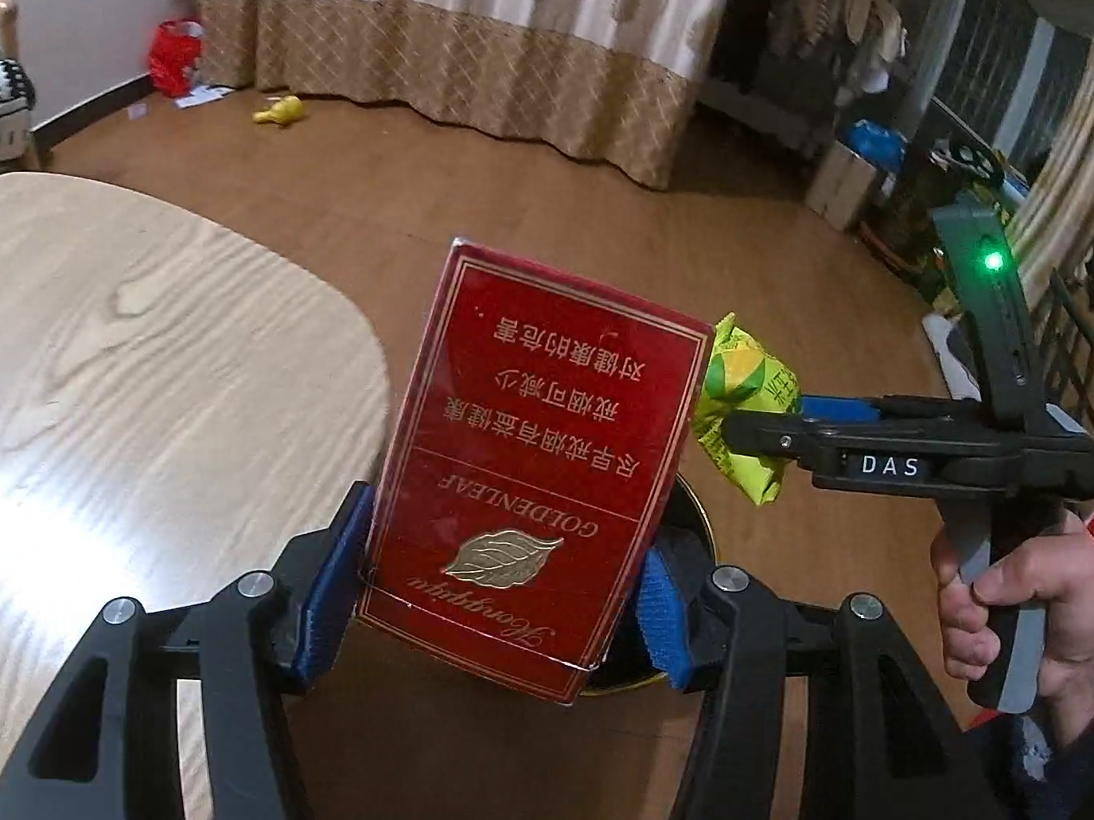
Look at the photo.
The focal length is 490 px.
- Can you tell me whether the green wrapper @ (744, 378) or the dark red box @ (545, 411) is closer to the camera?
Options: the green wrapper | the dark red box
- the dark red box
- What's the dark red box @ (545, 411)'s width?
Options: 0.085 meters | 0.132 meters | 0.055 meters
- 0.055 meters
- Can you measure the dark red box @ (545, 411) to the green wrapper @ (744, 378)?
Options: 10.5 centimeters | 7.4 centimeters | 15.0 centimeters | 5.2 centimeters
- 15.0 centimeters
